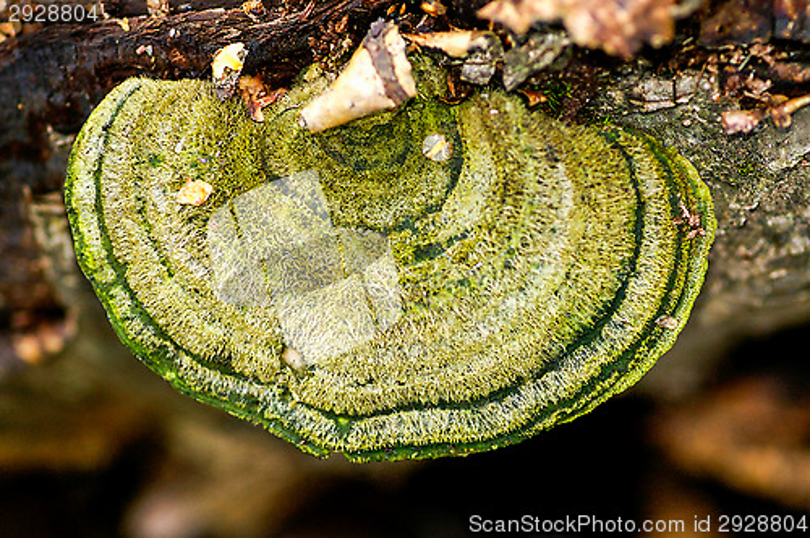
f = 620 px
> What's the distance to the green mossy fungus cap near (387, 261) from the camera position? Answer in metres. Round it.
0.07 m.
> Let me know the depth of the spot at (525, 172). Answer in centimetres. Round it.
6 cm.
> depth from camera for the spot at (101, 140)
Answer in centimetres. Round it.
7 cm.
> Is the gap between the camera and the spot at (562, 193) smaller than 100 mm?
Yep.
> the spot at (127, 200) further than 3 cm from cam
Yep.
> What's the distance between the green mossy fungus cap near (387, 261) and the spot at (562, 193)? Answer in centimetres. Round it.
2 cm.
